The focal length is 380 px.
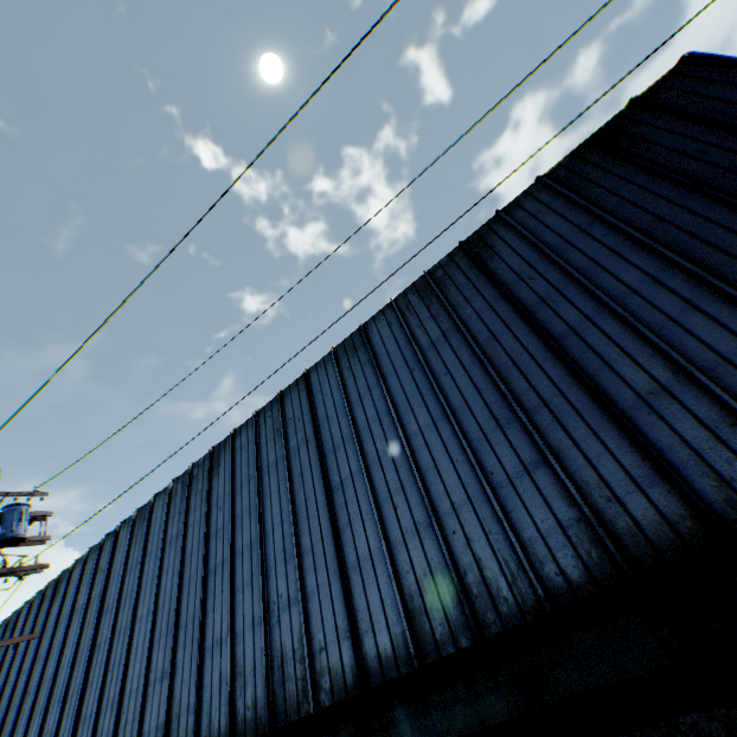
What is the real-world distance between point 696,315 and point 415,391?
626cm

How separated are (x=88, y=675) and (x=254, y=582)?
961cm

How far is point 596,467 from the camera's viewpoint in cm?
716

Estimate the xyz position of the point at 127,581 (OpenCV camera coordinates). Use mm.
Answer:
(-10096, 8907, 15871)

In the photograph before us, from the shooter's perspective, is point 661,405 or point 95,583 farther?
point 95,583

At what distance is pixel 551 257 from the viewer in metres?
9.88

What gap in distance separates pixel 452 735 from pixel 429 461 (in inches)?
197

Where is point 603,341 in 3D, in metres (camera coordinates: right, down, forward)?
(5.01, -0.56, 8.10)

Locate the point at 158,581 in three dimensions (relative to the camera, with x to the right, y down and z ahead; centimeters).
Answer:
(-794, 803, 1431)

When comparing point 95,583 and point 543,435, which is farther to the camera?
point 95,583

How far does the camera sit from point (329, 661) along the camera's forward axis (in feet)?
28.6

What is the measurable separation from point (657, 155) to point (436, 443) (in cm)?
890

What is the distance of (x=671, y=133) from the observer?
30.6 ft

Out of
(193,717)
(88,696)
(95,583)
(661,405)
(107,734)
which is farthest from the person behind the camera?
(95,583)

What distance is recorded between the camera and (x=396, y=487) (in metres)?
9.70

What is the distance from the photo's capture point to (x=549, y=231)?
33.8 ft

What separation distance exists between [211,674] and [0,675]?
18313mm

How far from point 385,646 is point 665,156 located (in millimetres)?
12970

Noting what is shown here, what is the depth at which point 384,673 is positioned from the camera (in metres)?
7.87

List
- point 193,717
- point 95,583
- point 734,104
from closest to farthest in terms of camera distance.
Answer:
point 734,104, point 193,717, point 95,583

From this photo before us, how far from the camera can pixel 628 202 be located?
9.21 m

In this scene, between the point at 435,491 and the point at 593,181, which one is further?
the point at 593,181

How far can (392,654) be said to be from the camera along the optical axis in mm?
7938
